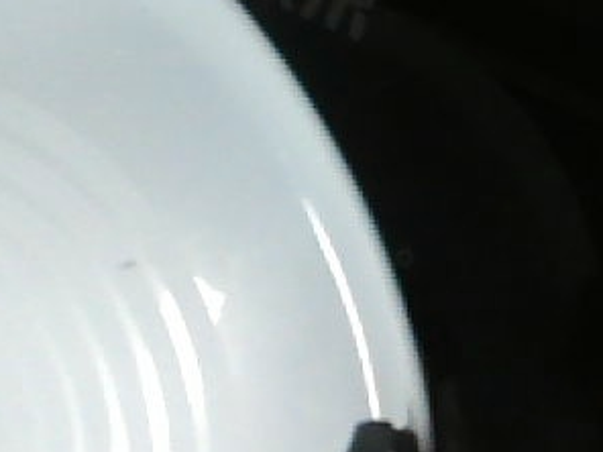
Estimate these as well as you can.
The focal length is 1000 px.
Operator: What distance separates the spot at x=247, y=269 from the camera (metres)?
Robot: Roughly 0.130 metres from the viewpoint.
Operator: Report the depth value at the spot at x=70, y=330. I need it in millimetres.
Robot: 137 millimetres from the camera.
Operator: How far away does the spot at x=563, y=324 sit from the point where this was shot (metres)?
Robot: The camera is 0.174 metres from the spot at x=563, y=324.
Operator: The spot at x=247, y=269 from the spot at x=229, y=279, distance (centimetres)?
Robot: About 0.3 centimetres, straight-line.
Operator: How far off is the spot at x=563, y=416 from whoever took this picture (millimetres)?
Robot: Its depth is about 174 millimetres.
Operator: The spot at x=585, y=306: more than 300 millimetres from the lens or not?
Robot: no
